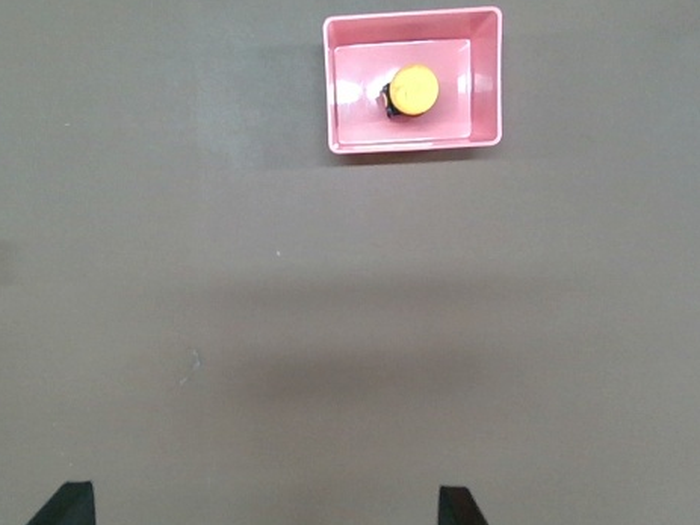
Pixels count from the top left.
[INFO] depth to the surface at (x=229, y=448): 60 cm
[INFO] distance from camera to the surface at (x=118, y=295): 58 cm
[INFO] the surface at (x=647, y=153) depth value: 58 cm
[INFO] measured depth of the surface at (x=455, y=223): 58 cm
